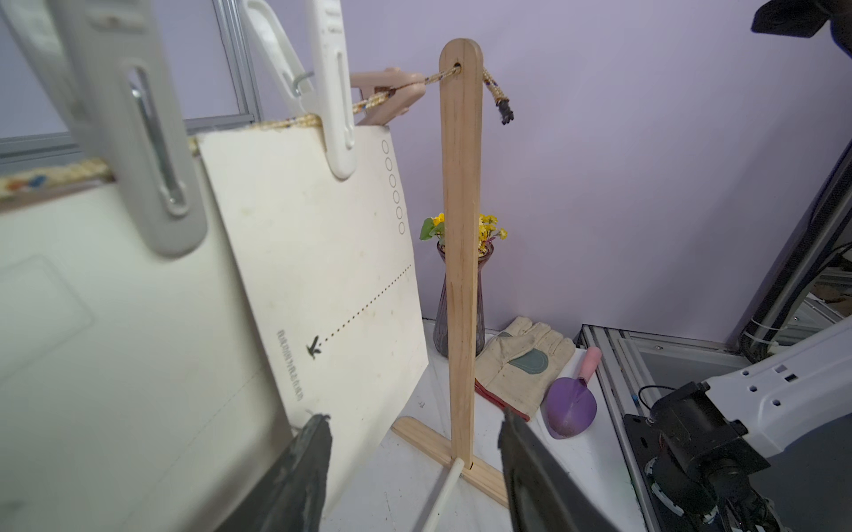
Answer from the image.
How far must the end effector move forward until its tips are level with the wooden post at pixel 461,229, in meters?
0.171 m more.
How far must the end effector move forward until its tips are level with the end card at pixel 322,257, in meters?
0.043 m more.
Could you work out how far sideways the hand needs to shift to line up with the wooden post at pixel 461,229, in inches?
Estimate: 1.4 in right.
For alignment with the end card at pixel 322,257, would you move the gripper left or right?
For the end card at pixel 322,257, it's left.
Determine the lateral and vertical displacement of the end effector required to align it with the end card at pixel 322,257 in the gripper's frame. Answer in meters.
It's 0.038 m left and 0.036 m up in the gripper's frame.
